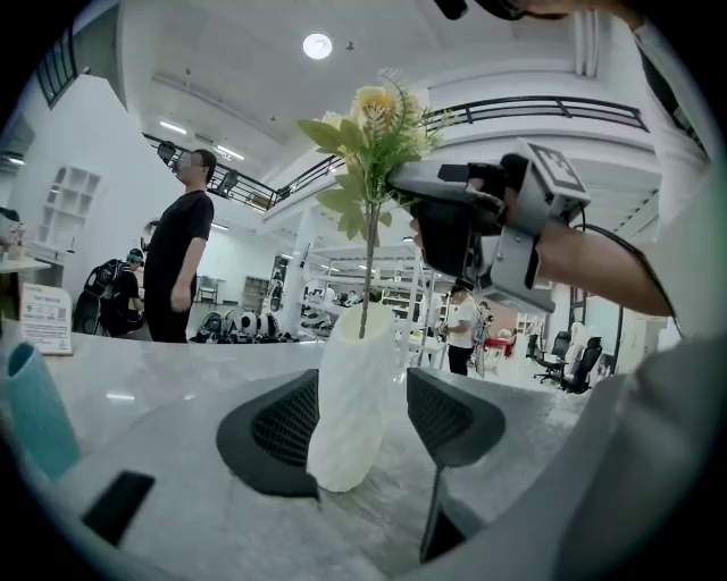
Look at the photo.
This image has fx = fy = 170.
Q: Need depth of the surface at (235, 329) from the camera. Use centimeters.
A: 207.7
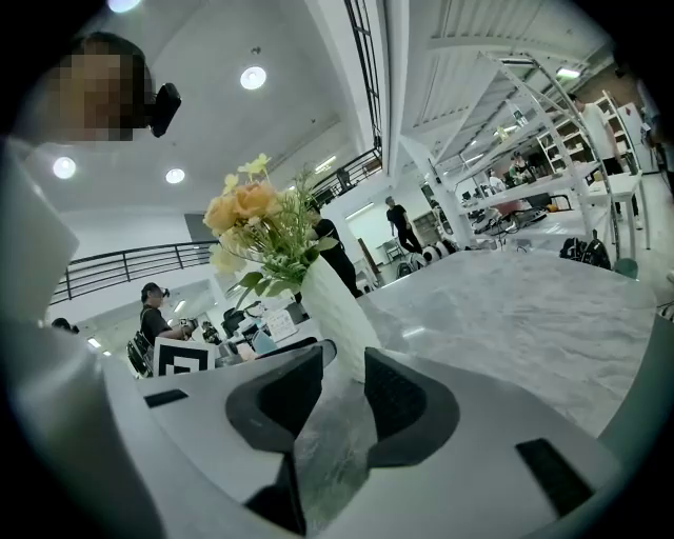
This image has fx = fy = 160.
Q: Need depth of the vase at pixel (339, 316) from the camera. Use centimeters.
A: 20.3
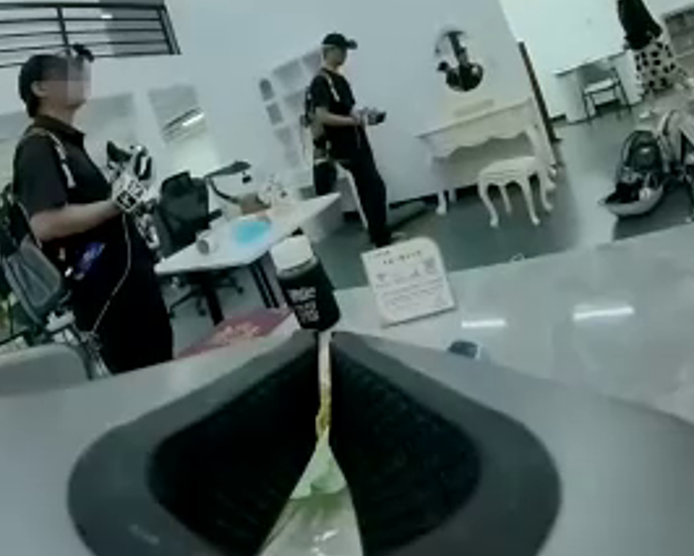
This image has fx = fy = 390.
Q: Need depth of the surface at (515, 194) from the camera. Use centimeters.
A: 318.1
